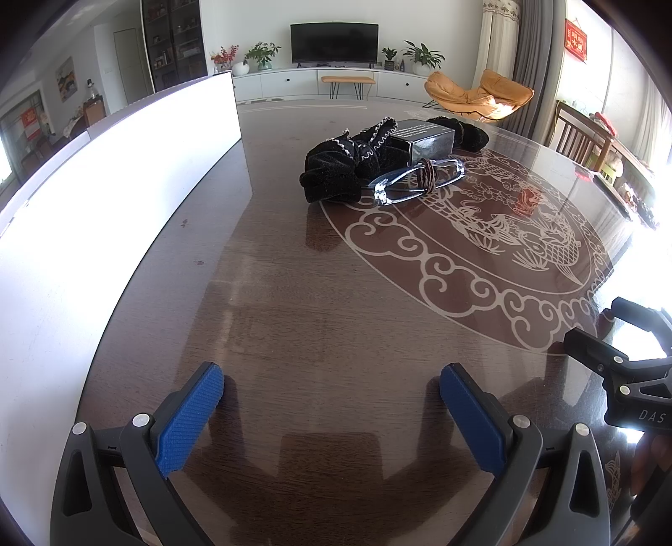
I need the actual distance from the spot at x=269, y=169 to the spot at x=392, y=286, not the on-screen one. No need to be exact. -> Straight line: 17 centimeters.
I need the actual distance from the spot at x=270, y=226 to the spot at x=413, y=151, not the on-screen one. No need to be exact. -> Straight line: 14 centimeters.
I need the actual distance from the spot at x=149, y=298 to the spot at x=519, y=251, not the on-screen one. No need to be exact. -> Straight line: 27 centimeters.
